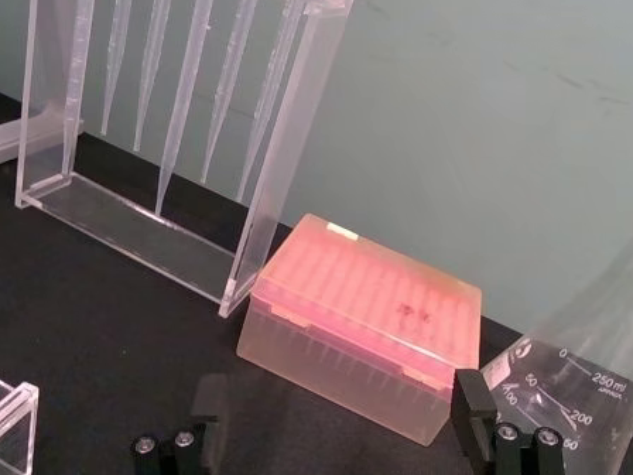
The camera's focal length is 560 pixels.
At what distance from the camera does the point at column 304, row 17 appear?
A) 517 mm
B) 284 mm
B)

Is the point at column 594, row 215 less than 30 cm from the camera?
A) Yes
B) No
B)

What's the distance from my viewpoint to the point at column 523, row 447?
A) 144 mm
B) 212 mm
A)

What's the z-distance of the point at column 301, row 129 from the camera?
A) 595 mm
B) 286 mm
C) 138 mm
B)

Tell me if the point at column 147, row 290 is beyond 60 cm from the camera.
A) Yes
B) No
B)

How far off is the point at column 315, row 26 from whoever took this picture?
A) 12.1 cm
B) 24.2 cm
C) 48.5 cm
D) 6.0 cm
B)

